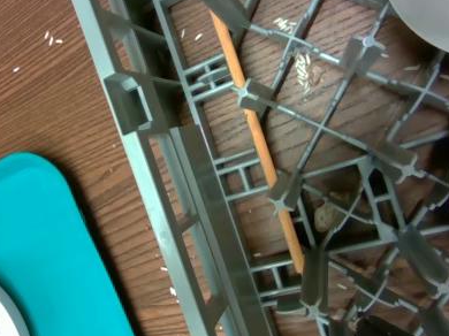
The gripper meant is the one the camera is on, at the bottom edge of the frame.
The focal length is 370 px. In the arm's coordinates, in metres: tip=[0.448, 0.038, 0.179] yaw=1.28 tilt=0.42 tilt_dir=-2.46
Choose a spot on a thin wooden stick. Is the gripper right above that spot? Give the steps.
Thin wooden stick: at (225, 37)
Spot straight below the gripper: (265, 199)
Offset right in the image ≈ -0.026 m
Offset up in the image ≈ 0.104 m
Image right, in the arm's axes = (cos(yaw), sin(yaw)) = (cos(1.28), sin(1.28)) = (0.287, 0.958)
Image up, in the arm's axes = (-sin(yaw), cos(yaw)) = (-0.958, 0.287)
Move = offset right * image right + offset up * image up = -0.026 * (0.287, 0.958) + 0.104 * (-0.958, 0.287) = (-0.107, 0.005) m
Goal = tip + move = (0.448, 0.038) + (-0.107, 0.005) = (0.341, 0.043) m
Distance to move = sqrt((-0.107)^2 + 0.005^2) = 0.107 m
Lined up (within 0.02 m)? 0.107 >= 0.02, so no
